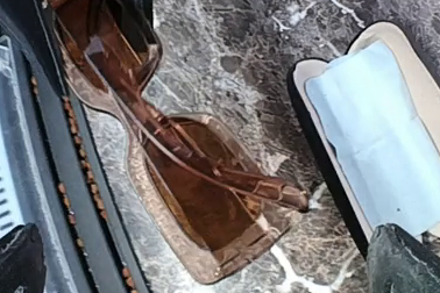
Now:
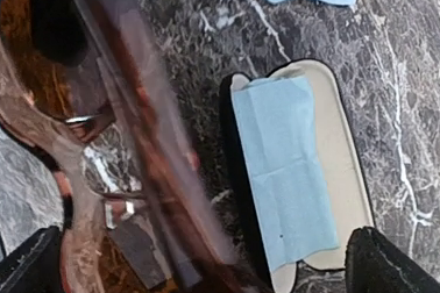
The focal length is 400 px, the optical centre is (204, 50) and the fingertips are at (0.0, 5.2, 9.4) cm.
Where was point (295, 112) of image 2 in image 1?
[380, 79]
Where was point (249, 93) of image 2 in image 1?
[330, 75]
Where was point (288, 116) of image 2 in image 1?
[373, 86]
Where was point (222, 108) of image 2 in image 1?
[293, 95]
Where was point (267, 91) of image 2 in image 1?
[345, 68]
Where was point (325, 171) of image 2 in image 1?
[430, 132]
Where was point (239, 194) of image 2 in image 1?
[330, 183]
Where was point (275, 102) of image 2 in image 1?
[356, 76]
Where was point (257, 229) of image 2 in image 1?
[353, 214]
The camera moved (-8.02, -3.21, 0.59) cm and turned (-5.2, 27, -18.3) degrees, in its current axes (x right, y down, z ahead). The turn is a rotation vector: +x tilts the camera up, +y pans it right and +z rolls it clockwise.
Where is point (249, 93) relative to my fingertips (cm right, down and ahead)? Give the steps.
In image 1: (330, 75)
Lens distortion: small
With the camera's turn undone = (330, 75) rotated by (5.2, -27, 18.3) degrees = (132, 46)
Parallax in x = 132 - 249 = -117 px
Pixels from centre = 132 - 204 = -72 px
Depth = (focal length * move right - pixels from centre * move ahead) / parallax = (400 * (-8.02) - (-72) * 0.59) / (-117) = (-3208 - (-42.48)) / (-117) = -3165.52 / (-117) = 27.1 cm
Right of the camera = (x - centre x) * depth / focal length = (249 - 204) * 27.1 / 400 = 3.0 cm
Down from the camera = (y - centre y) * depth / focal length = (93 - 50) * 27.1 / 400 = 2.9 cm
Offset = (right, down, depth) - fingertips = (3.0, 2.9, 27.1) - (0.0, 5.2, 9.4) = (3.0, -2.3, 17.7) cm
Would closing now pinch that exact spot? no
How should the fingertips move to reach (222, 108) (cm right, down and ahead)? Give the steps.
In image 1: (293, 95)
Lens distortion: small
With the camera's turn undone = (293, 95) rotated by (5.2, -27, 18.3) degrees = (91, 54)
Parallax in x = 91 - 222 = -131 px
Pixels from centre = 91 - 204 = -113 px
Depth = (focal length * move right - pixels from centre * move ahead) / parallax = (400 * (-8.02) - (-113) * 0.59) / (-131) = (-3208 - (-66.67)) / (-131) = -3141.33 / (-131) = 24.0 cm
Right of the camera = (x - centre x) * depth / focal length = (222 - 204) * 24.0 / 400 = 1.1 cm
Down from the camera = (y - centre y) * depth / focal length = (108 - 50) * 24.0 / 400 = 3.5 cm
Offset = (right, down, depth) - fingertips = (1.1, 3.5, 24.0) - (0.0, 5.2, 9.4) = (1.1, -1.7, 14.6) cm
Would closing now pinch that exact spot? no
